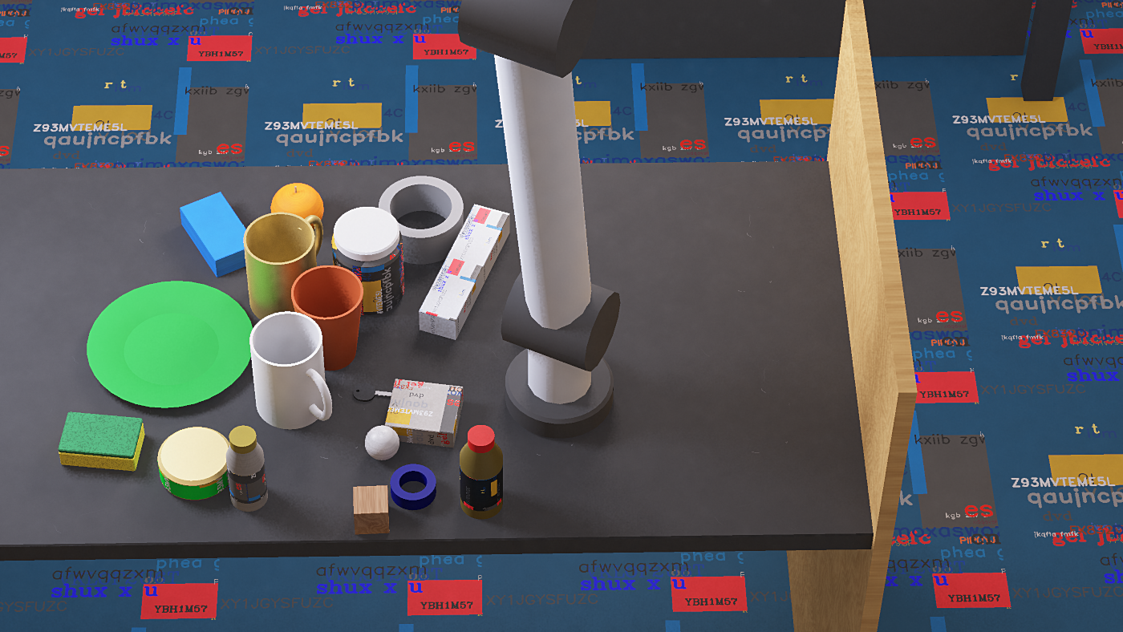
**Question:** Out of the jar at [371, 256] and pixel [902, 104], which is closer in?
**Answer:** the jar at [371, 256]

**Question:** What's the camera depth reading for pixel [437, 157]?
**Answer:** 473 cm

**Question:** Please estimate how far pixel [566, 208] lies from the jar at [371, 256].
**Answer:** 42 cm

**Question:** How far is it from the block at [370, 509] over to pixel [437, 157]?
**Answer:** 156 cm

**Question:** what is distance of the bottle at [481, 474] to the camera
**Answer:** 322 cm

